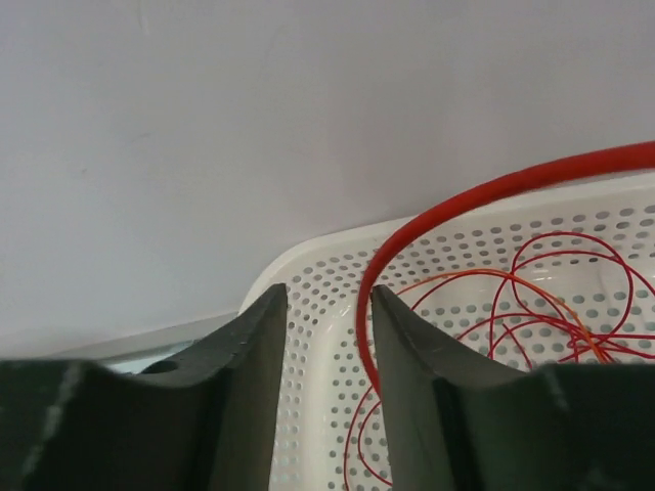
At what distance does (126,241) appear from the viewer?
0.930 feet

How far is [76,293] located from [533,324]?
1.260ft

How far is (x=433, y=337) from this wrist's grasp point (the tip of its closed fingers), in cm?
6.1

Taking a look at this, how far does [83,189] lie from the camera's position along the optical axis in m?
0.229

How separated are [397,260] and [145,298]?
9.57 inches

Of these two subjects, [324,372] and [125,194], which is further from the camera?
[324,372]

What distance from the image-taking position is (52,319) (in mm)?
425

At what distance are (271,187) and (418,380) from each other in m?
0.173

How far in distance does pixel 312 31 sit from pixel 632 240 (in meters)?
0.226

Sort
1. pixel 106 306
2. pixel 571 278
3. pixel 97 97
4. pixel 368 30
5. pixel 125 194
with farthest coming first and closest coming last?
pixel 106 306 > pixel 571 278 > pixel 125 194 > pixel 97 97 > pixel 368 30

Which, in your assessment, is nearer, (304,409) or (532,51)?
(532,51)

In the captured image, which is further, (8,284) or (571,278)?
(8,284)

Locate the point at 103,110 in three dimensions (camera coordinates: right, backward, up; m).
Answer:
(-0.103, -0.179, 0.062)

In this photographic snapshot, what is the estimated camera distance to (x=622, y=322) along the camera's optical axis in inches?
9.85

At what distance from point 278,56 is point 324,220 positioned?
4.99 inches

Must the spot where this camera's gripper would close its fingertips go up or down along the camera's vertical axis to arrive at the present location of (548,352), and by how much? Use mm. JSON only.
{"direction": "down", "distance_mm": 53}

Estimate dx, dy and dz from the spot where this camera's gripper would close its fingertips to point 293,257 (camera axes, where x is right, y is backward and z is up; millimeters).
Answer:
(-28, -150, 10)

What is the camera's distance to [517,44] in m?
0.159

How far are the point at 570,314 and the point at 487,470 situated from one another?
0.257 metres

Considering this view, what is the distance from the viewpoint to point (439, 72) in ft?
0.556

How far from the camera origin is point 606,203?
22.2 centimetres

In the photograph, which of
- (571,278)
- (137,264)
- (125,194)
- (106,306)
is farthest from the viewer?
(106,306)

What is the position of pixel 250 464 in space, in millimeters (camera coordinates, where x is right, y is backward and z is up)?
(-20, -99, -54)

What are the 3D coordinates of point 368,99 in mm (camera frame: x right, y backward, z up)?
(17, -181, 67)

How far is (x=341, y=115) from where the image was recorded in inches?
7.40

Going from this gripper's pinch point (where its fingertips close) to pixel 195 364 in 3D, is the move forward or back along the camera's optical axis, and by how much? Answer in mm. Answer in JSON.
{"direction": "back", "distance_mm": 73}

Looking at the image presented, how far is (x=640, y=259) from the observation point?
0.833 ft
